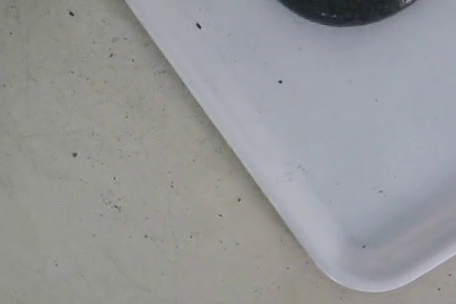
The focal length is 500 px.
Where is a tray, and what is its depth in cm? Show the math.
Location: (400, 136)
Endpoints: (363, 26), (363, 290)
Apparent size = 290 - 26 = 264 px
Actual size: about 12.1 cm
Depth = focal length * actual size / apparent size = 500 * 12.1 / 264 = 22.9 cm
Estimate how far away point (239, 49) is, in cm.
23.5
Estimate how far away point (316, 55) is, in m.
0.230
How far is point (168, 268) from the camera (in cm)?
25.9
